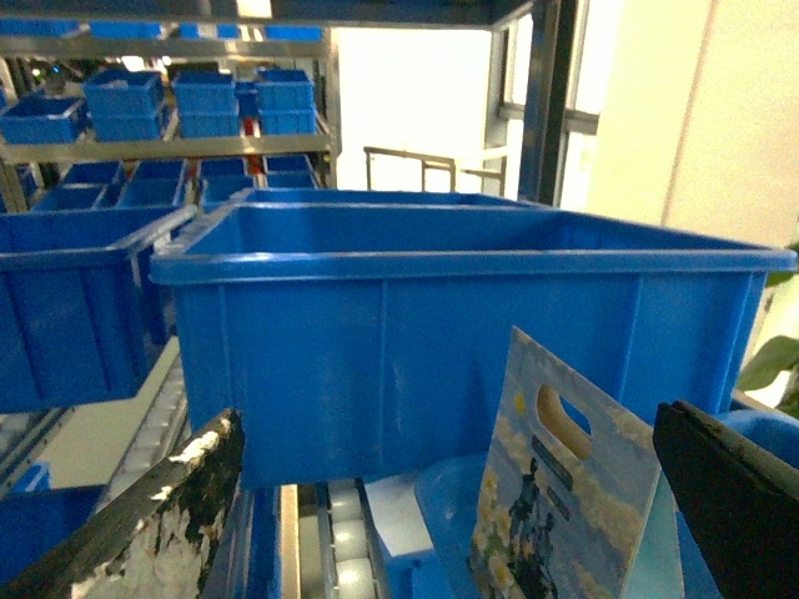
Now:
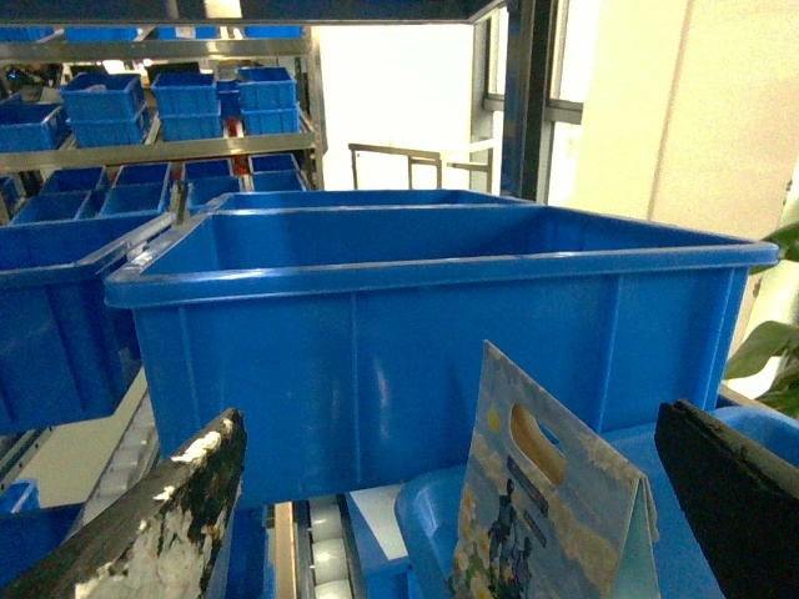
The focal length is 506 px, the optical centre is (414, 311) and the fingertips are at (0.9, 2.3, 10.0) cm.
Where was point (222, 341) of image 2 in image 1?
[258, 321]
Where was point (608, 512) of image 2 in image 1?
[635, 480]
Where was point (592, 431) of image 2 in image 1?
[620, 406]
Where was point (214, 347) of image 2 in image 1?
[249, 326]
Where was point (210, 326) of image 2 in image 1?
[246, 306]
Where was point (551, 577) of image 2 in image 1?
[573, 547]
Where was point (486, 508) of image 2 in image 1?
[508, 488]
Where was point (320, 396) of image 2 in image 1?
[347, 378]
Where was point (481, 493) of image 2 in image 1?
[503, 474]
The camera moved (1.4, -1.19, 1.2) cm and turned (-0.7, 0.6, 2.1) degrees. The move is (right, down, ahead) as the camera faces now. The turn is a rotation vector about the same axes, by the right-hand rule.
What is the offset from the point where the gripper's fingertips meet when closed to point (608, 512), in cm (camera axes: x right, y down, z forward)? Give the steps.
In image 1: (635, 480)
Lens distortion: small
With the camera's turn undone = (635, 480) rotated by (0.7, -0.6, -2.1) degrees = (634, 464)
Disparity in y = 464 - 512 = -48 px
Pixels from centre = 464 - 311 = 153 px
Depth = (focal length * move down - pixels from centre * move ahead) / disparity = (506 * (-1.19) - 153 * 1.2) / (-48) = (-602.14 - 183.6) / (-48) = -785.74 / (-48) = 16.4 cm
Right of the camera = (x - centre x) * depth / focal length = (608 - 414) * 16.4 / 506 = 6.3 cm
Down from the camera = (y - centre y) * depth / focal length = (512 - 311) * 16.4 / 506 = 6.5 cm
From the fingertips = (right, down, depth) - fingertips = (6.3, 6.5, 16.4) - (0.9, 2.3, 10.0) = (5.4, 4.2, 6.4) cm
Between the fingers? no
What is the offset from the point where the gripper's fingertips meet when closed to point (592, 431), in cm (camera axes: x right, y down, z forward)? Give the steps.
In image 1: (620, 406)
Lens distortion: small
With the camera's turn undone = (620, 406) rotated by (0.7, -0.6, -2.1) degrees = (617, 392)
Disparity in y = 392 - 431 = -39 px
Pixels from centre = 392 - 311 = 81 px
Depth = (focal length * move down - pixels from centre * move ahead) / disparity = (506 * (-1.19) - 81 * 1.2) / (-39) = (-602.14 - 97.2) / (-39) = -699.34 / (-39) = 17.9 cm
Right of the camera = (x - centre x) * depth / focal length = (592 - 414) * 17.9 / 506 = 6.3 cm
Down from the camera = (y - centre y) * depth / focal length = (431 - 311) * 17.9 / 506 = 4.2 cm
From the fingertips = (right, down, depth) - fingertips = (6.3, 4.2, 17.9) - (0.9, 2.3, 10.0) = (5.4, 1.9, 7.9) cm
Between the fingers? no
